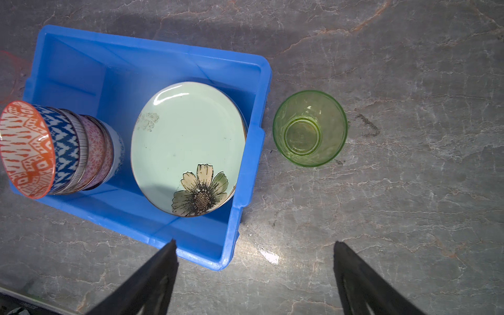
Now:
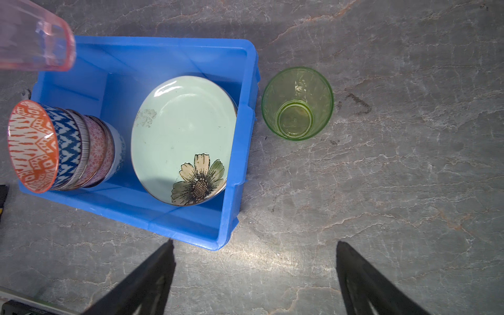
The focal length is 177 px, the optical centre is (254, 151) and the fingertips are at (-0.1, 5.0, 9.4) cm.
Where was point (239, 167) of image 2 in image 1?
[247, 188]
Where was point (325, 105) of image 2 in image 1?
[336, 129]
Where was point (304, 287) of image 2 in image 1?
[300, 300]
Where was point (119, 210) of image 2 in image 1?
[119, 221]
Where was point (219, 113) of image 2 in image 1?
[225, 123]
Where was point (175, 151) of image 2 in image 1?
[177, 159]
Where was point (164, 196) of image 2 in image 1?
[164, 205]
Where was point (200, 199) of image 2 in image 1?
[202, 212]
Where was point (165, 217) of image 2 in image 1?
[166, 229]
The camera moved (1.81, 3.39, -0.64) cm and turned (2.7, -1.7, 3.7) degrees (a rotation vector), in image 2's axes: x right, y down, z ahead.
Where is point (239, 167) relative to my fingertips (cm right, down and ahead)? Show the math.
Match in image 1: (247, 188)
Lens distortion: small
Without the rotation = (247, 188) rotated by (-2.7, 1.7, -3.7) degrees = (255, 197)
Parallax in y = 197 − 167 = 30 px
Pixels from centre = 197 − 151 = 46 px
Depth = (focal length × move down − pixels from centre × move ahead) ÷ parallax = (177 × 3.39 − 46 × (-0.64)) ÷ 30 = (600.03 − (-29.44)) ÷ 30 = 629.47 ÷ 30 = 21.0 cm
Right of the camera ≈ -1.8 cm
Down from the camera ≈ 1.7 cm
From the fingertips = (right, down, depth) − fingertips = (-1.8, 1.7, 21.0) − (-0.1, 5.0, 9.4) = (-1.7, -3.3, 11.6) cm
Between the fingers? no
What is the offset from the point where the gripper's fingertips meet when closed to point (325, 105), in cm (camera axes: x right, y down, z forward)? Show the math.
Match in image 1: (336, 129)
Lens distortion: small, but non-square pixels can throw off triangulation
Estimated depth ≈ 20.7 cm
Right of the camera ≈ 8.3 cm
Down from the camera ≈ -5.0 cm
From the fingertips = (right, down, depth) − fingertips = (8.3, -5.0, 20.7) − (-0.1, 5.0, 9.4) = (8.4, -10.0, 11.3) cm
Between the fingers? no
